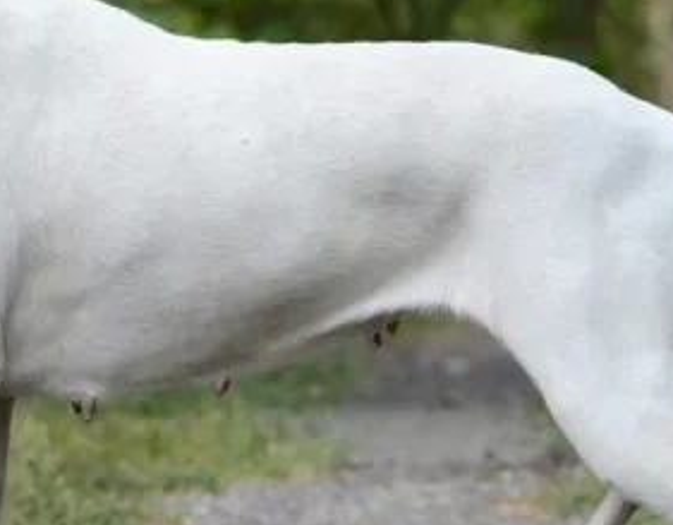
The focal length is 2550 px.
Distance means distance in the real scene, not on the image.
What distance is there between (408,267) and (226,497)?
3.15 metres

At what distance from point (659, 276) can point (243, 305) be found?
62 centimetres

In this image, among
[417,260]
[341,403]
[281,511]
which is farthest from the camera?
[341,403]

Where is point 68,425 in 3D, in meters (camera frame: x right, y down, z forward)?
(-0.80, 0.48, 7.56)

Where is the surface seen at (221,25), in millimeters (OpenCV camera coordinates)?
(-412, -851, 9152)

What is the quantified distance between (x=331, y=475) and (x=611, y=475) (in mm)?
3546

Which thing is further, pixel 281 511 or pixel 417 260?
pixel 281 511

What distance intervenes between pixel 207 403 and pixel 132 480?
4.09 ft

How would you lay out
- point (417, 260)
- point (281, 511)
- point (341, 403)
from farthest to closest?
point (341, 403) → point (281, 511) → point (417, 260)

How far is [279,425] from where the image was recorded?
7.89 metres

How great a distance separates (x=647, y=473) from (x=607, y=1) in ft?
27.9

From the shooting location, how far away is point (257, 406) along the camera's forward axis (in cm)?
827

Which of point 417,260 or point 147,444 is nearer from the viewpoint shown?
point 417,260

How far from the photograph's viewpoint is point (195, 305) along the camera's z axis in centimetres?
384

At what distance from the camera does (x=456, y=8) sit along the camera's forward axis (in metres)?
9.62

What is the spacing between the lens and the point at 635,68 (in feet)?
40.0

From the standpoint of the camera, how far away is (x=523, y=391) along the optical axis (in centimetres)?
882

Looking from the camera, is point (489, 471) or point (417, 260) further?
point (489, 471)

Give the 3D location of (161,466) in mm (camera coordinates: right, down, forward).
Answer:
(-488, 568, 7112)

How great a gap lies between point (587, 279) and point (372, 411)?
15.9 feet

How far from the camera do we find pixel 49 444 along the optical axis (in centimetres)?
718

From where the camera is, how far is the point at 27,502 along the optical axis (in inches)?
250

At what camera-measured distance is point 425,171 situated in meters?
3.73
